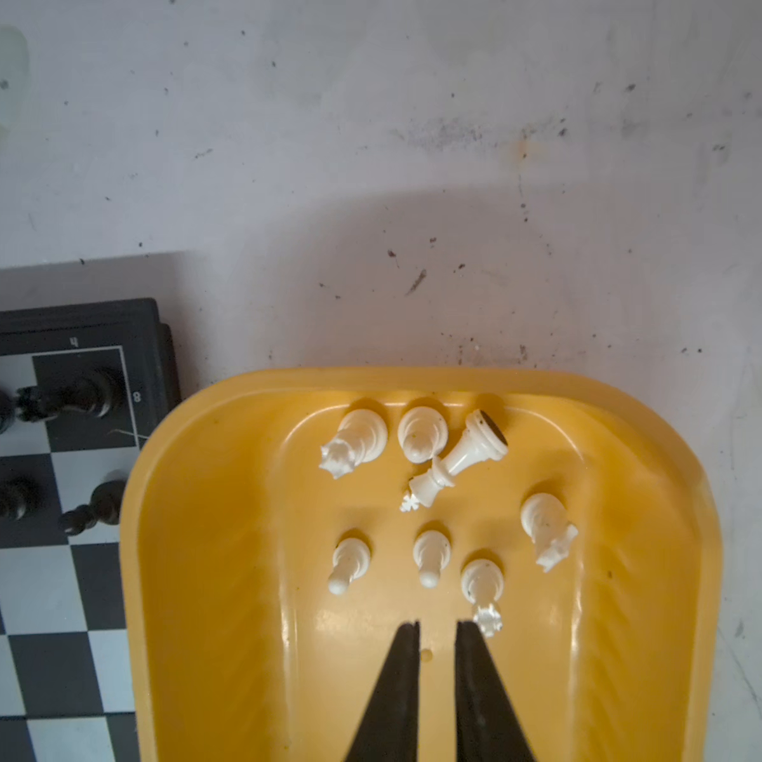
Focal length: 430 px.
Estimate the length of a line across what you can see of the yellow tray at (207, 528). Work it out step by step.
Physical size: about 16.1 cm
Opposite edges: (122, 564), (722, 564)
Apparent size = 722 - 122 = 600 px
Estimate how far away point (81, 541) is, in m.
0.17
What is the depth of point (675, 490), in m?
0.11
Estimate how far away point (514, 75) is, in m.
0.16
